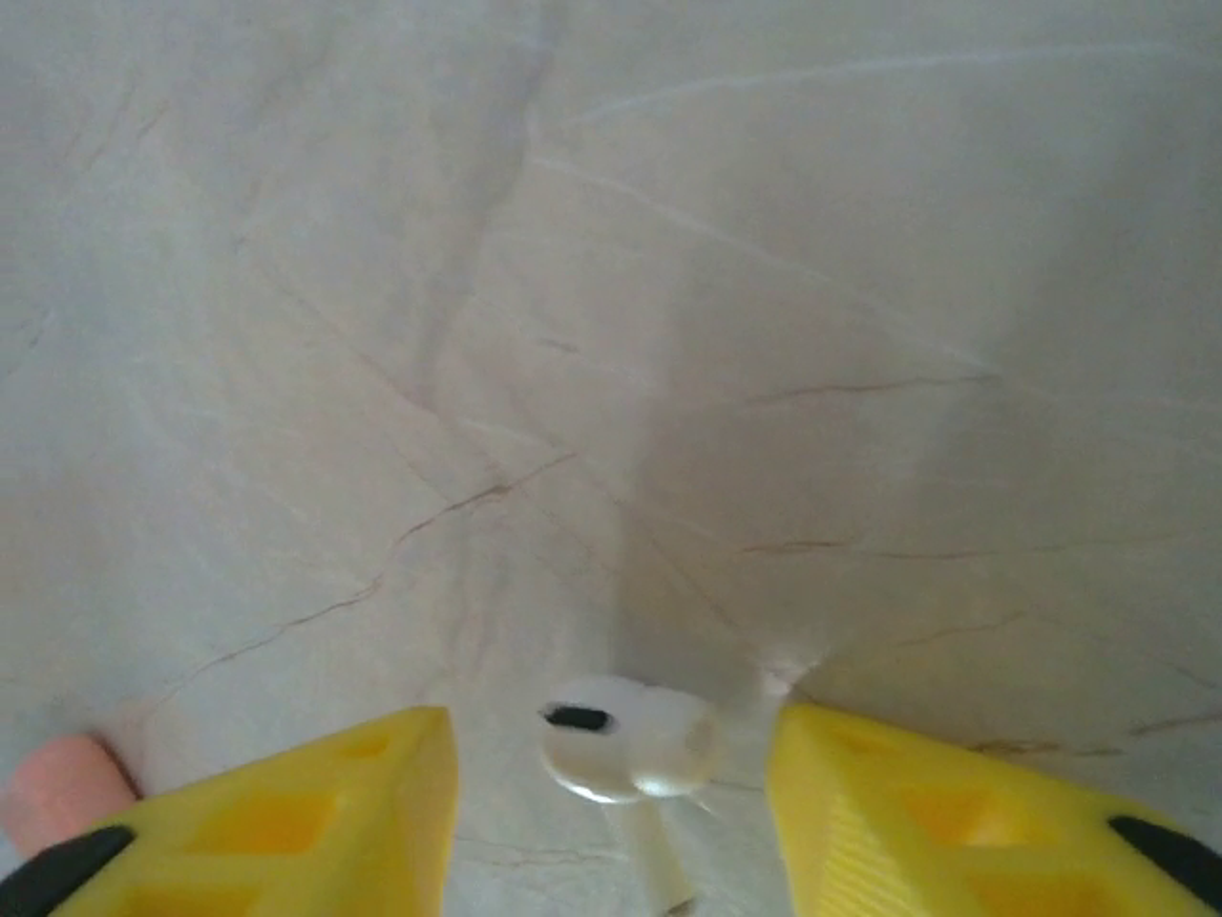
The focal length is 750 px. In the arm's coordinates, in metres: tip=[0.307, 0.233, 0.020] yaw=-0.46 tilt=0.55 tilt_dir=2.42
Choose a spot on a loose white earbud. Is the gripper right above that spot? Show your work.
Loose white earbud: pixel (621, 746)
Going straight down, the gripper lands at: (614, 744)
Gap right in the picture ≈ 0.003 m
Gap up in the picture ≈ 0.001 m
Picture right, in the arm's axes = (cos(yaw), sin(yaw)) = (cos(-0.46), sin(-0.46)) = (0.896, -0.444)
Picture up, in the arm's axes = (-sin(yaw), cos(yaw)) = (0.444, 0.896)
Move = gap right × picture right + gap up × picture up = 0.003 × (0.896, -0.444) + 0.001 × (0.444, 0.896) = (0.003, 0.000) m
New position = tip + move = (0.307, 0.233) + (0.003, 0.000) = (0.310, 0.233) m
Distance to move = √(0.003² + 0.000²) = 0.003 m
Lined up (within 0.02 m)? 0.003 < 0.02, so yes
